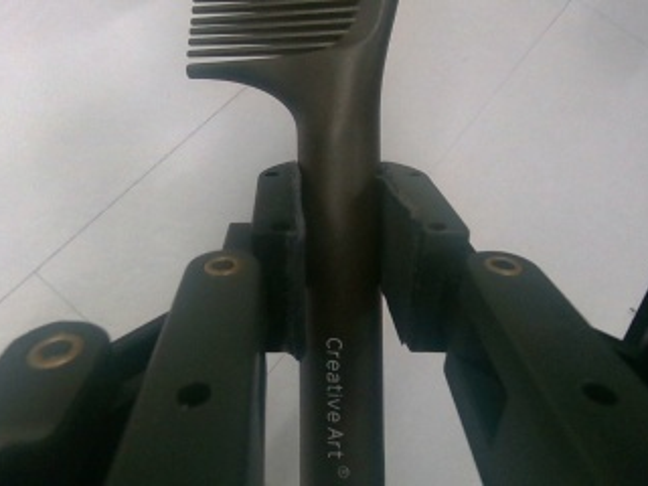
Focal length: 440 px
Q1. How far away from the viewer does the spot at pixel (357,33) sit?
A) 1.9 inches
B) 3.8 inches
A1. B

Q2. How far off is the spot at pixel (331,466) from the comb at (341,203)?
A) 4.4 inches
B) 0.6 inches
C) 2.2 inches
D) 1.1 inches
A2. C

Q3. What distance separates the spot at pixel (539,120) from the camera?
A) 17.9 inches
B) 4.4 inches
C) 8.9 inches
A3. C

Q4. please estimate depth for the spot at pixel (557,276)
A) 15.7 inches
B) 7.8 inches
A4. B

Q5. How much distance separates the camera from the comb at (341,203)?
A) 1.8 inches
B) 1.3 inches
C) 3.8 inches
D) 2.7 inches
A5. C

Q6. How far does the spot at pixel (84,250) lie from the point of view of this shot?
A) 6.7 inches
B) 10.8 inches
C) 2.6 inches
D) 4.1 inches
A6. A

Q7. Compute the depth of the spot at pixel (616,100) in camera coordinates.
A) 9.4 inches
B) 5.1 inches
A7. A

